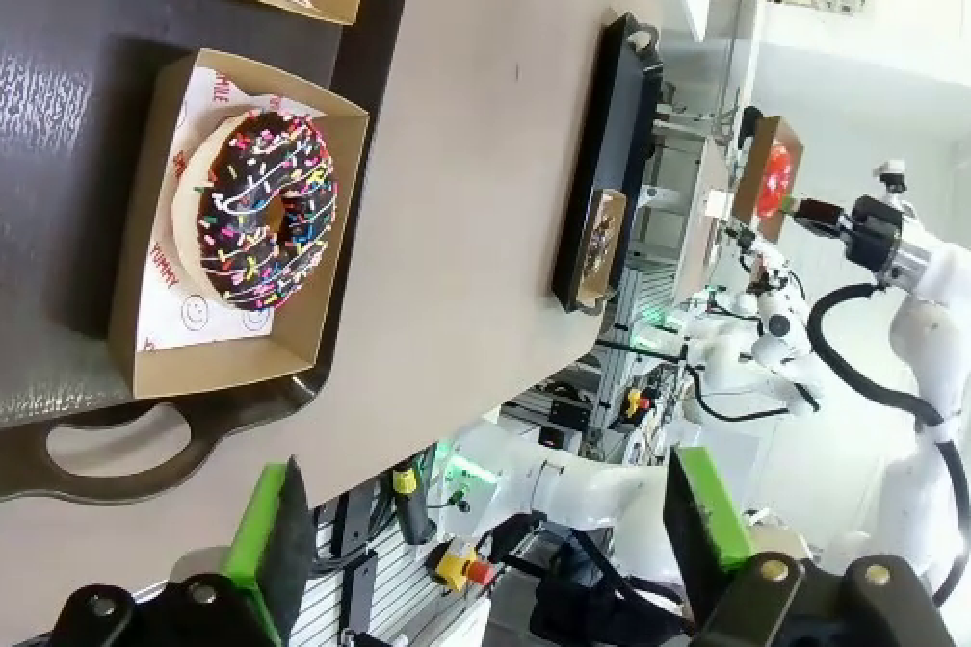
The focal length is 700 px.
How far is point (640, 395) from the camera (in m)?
2.711
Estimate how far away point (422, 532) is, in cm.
95.2
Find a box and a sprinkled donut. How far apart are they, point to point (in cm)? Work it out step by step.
Box: at (212, 364), depth: about 31.1 cm
Sprinkled donut: at (259, 189), depth: about 28.6 cm
Difference in the image plane: about 8.8 cm
Depth difference = 31.1 - 28.6 = 2.5 cm
Straight-line distance = sqrt(difference in the image plane^2 + depth difference^2) = sqrt(8.8^2 + 2.5^2) = 9.1 cm
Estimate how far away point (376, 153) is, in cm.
44.5
